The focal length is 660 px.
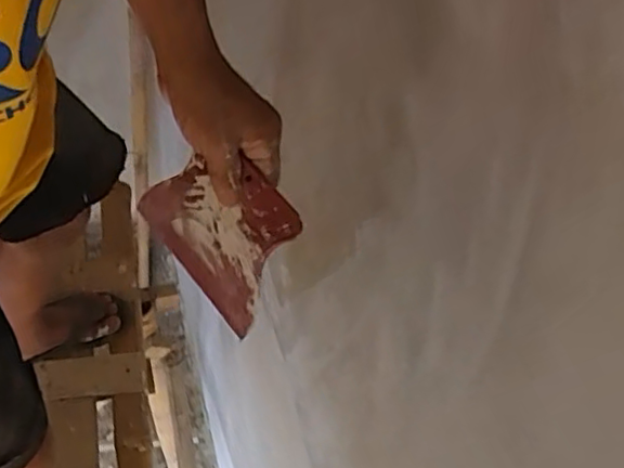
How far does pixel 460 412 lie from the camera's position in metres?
0.647

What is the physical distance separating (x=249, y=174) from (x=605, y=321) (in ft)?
0.915

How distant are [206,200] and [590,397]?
0.333 m

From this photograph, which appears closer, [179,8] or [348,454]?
[179,8]

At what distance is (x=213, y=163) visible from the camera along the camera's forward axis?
0.545 meters

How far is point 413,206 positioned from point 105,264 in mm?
783

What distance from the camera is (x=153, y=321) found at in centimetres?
137.7

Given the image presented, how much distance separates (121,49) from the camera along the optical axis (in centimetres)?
242.5

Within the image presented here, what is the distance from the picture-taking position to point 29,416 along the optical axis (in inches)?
24.31

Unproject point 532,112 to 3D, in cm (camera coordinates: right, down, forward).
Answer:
(14.3, -7.7, 51.5)

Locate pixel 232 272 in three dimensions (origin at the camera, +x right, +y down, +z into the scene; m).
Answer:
(-0.073, 0.035, 0.594)

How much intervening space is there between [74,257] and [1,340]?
2.244ft

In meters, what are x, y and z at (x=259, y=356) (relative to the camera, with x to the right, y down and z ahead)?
(-0.120, 0.278, 1.472)

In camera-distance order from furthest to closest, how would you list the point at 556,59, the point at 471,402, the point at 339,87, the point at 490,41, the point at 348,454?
the point at 348,454, the point at 339,87, the point at 471,402, the point at 490,41, the point at 556,59

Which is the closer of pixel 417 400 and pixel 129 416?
pixel 417 400

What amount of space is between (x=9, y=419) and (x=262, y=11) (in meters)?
0.741

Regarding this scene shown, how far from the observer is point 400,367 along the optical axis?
782mm

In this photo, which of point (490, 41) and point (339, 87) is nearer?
point (490, 41)

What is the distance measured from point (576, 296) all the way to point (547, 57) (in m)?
0.156

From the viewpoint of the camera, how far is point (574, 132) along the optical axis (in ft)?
1.566

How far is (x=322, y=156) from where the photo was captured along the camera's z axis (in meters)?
0.948

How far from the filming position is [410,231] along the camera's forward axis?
2.364 ft

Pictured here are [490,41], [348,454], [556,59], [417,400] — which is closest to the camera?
[556,59]
